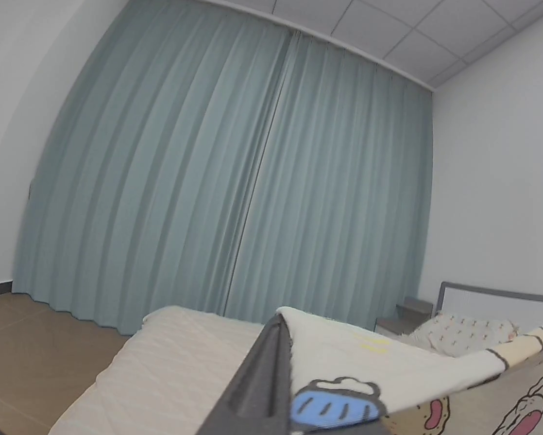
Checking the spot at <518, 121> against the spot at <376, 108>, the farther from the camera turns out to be the spot at <376, 108>.
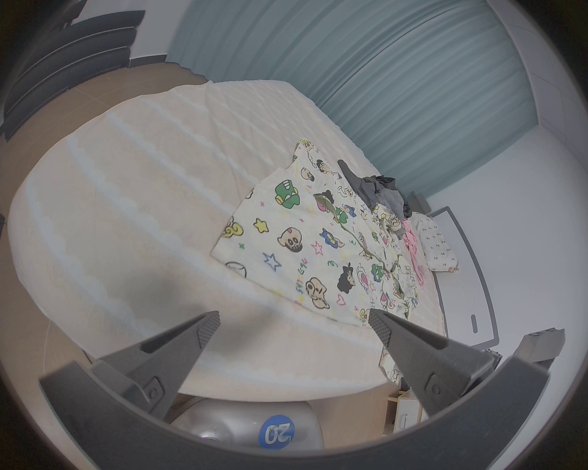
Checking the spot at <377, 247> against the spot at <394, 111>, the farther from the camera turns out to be the spot at <394, 111>.
